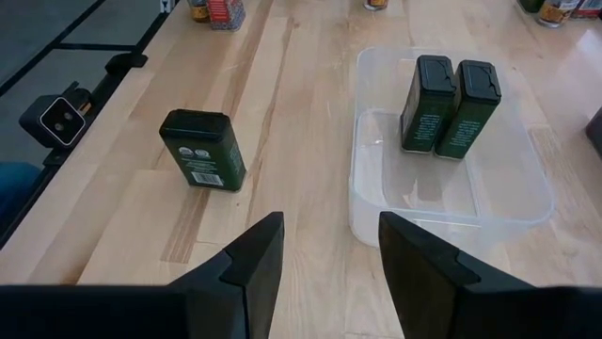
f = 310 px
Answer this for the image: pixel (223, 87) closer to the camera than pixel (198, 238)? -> No.
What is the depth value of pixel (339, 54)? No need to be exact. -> Judging by eye, pixel (339, 54) is 453 mm from the camera.
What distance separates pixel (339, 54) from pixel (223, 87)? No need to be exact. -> Pixel (223, 87) lies at a distance from pixel (339, 54) of about 177 mm.
